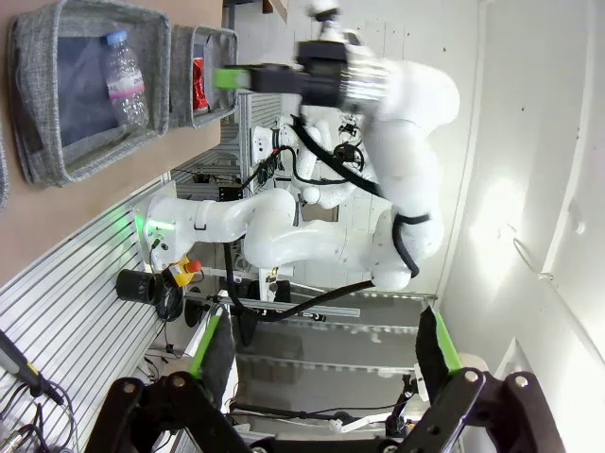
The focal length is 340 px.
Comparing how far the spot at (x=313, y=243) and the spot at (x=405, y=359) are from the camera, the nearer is the spot at (x=313, y=243).
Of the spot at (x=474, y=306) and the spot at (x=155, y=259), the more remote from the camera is the spot at (x=474, y=306).
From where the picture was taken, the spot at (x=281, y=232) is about 807 millimetres away.
